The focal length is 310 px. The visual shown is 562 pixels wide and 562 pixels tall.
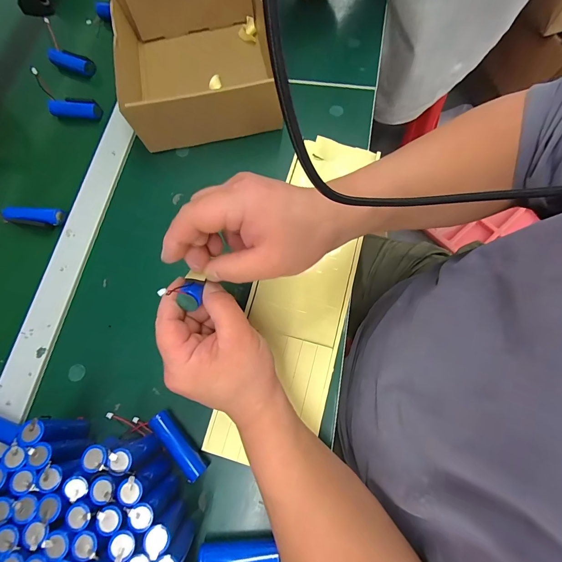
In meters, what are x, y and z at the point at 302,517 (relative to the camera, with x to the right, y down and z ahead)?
(0.015, 0.166, 0.219)

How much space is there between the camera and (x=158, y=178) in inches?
14.87

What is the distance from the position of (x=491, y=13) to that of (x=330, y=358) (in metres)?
0.546

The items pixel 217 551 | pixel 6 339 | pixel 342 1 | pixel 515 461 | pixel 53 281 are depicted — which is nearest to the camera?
pixel 515 461

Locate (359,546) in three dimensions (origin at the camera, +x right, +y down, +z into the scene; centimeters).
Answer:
(5.3, 17.9, 21.1)

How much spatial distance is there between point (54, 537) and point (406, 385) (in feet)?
0.946

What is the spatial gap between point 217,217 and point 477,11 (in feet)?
1.684

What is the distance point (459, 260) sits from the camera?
0.294 m

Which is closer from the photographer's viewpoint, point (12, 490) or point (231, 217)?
point (231, 217)

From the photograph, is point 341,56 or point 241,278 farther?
point 341,56

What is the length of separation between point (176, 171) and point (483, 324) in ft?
1.186

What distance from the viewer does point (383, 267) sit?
1.683 feet

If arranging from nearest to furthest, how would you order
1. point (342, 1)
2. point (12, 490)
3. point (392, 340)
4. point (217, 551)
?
point (12, 490) < point (217, 551) < point (392, 340) < point (342, 1)

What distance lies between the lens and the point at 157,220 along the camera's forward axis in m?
0.360

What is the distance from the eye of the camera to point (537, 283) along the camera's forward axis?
0.207 metres

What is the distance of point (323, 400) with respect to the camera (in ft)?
0.947

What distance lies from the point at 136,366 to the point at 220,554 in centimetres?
18.1

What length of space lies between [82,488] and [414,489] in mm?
255

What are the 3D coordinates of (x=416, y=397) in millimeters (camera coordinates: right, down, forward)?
(114, 98, 264)

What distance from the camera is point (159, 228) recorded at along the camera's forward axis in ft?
1.179

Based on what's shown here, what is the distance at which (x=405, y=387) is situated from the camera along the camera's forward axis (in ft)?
0.912

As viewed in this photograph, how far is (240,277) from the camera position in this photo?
0.226m

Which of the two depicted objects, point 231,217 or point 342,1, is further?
point 342,1
